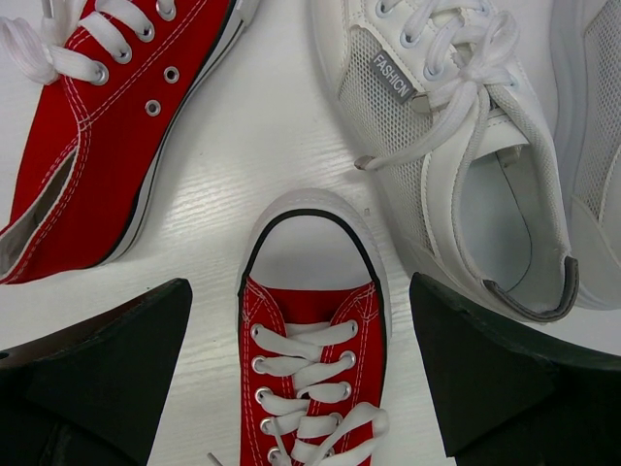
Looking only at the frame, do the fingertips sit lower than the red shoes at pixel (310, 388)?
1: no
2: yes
1
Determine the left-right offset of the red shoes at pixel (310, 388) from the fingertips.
right by 4 mm
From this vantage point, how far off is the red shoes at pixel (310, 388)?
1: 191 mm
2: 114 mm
1
